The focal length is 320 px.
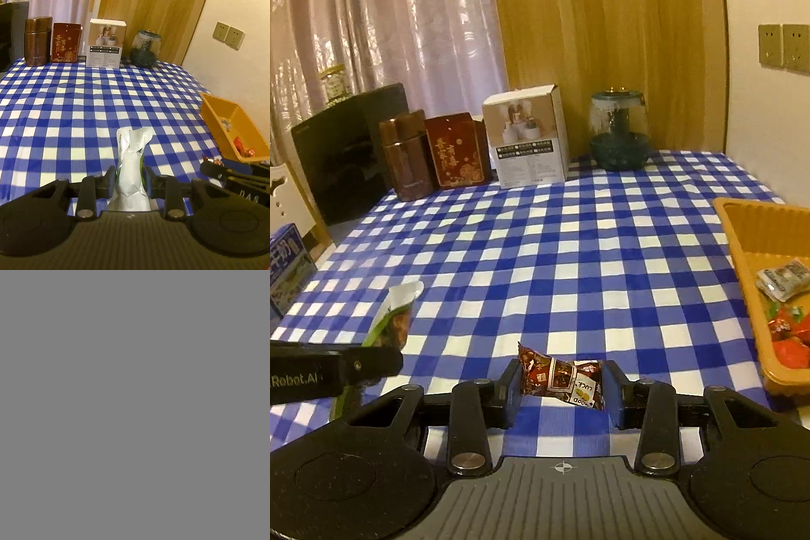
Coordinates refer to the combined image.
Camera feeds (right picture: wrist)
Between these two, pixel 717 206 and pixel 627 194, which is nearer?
pixel 717 206

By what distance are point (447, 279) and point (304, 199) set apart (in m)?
1.402

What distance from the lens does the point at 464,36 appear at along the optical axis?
3.969ft

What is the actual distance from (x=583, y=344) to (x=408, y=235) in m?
0.392

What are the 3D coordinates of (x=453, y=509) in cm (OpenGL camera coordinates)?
(-1.5, -4.0, -4.2)

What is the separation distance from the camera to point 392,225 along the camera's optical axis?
600 millimetres

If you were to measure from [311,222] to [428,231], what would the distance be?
1247mm

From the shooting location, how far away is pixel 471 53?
126.5cm

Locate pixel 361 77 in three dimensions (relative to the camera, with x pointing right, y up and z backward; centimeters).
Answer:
(-93.7, 100.6, -126.6)

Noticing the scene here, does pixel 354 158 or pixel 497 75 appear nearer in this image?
pixel 354 158

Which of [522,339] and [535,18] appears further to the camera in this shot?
[535,18]

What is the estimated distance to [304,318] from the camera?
1.302ft

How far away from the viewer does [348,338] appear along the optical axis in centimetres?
35.1

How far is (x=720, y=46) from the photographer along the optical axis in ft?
1.717

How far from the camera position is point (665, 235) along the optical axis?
0.424 meters

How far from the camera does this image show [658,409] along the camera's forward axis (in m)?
0.073

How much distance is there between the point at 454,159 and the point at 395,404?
0.647m
